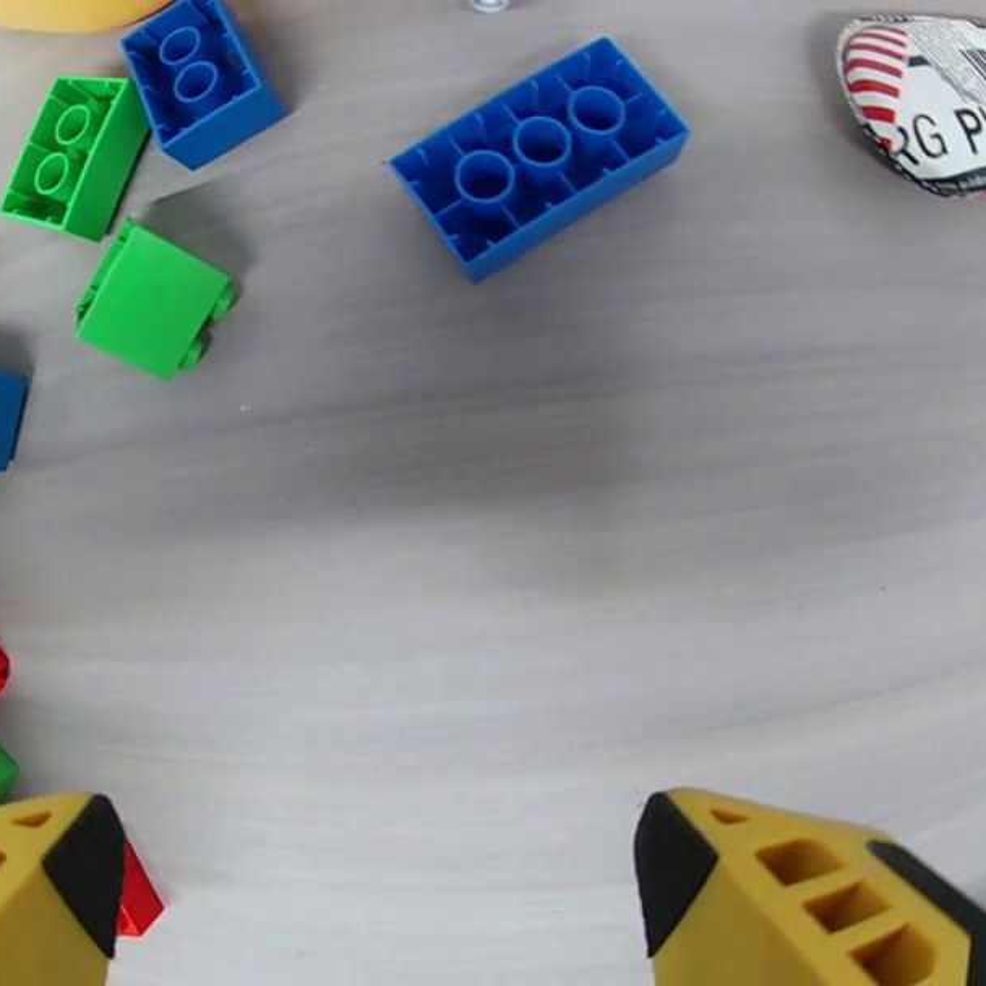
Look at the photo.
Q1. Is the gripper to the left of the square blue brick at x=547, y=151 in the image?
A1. yes

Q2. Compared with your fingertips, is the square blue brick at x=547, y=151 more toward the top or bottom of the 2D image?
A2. top

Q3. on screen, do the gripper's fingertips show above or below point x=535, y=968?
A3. above

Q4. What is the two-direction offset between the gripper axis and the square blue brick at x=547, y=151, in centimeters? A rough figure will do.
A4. 3 cm right and 9 cm up

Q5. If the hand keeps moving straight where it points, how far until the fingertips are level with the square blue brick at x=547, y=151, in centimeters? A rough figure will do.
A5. 10 cm

